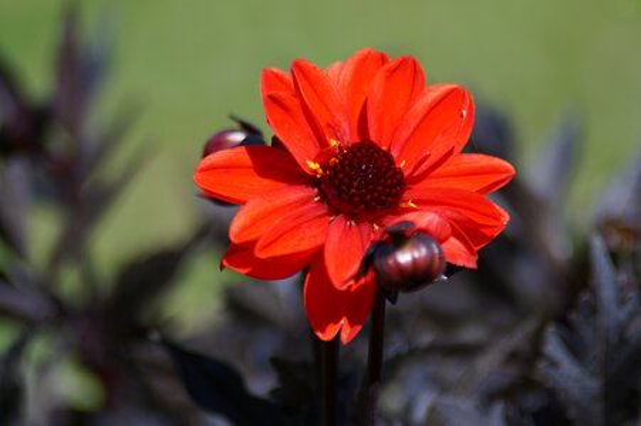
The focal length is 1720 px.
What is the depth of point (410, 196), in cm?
47.6
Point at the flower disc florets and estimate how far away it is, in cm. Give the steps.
Location: (361, 179)
Edge pixels: (320, 182), (402, 178)
Span in the image = √((402 - 320)² + (182 - 178)²) = 82 px
Physical span ≈ 2.3 cm
Distance from the camera = focal length × physical span / span in the image = 1720 × 2.3 / 82 = 48.2 cm
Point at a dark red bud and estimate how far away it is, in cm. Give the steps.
Location: (408, 261)
Edge pixels: (374, 267), (444, 256)
Span in the image = √((444 - 374)² + (267 - 256)²) = 71 px
Physical span ≈ 1.8 cm
Distance from the camera = focal length × physical span / span in the image = 1720 × 1.8 / 71 = 43.6 cm
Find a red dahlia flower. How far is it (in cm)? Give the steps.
Location: (354, 179)
Edge pixels: (229, 233), (471, 125)
Span in the image = √((471 - 229)² + (233 - 125)²) = 265 px
Physical span ≈ 7.3 cm
Distance from the camera = focal length × physical span / span in the image = 1720 × 7.3 / 265 = 47.4 cm
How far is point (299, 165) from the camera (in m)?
0.482
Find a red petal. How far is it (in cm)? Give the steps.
Location: (246, 172)
Edge pixels: (194, 178), (300, 169)
Span in the image = √((300 - 194)² + (178 - 169)²) = 106 px
Physical span ≈ 2.9 cm
Distance from the camera = focal length × physical span / span in the image = 1720 × 2.9 / 106 = 47.1 cm
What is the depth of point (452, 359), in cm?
64.9
